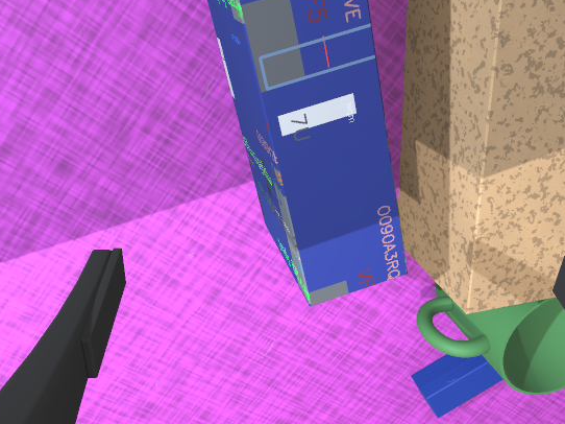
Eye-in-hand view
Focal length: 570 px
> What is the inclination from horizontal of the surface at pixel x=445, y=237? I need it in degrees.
90 deg
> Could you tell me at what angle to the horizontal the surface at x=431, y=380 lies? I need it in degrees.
90 deg
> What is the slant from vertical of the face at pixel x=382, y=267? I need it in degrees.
90 deg
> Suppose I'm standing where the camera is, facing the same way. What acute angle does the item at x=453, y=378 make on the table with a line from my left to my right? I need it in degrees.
28 deg
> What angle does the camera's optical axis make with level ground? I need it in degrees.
60 deg
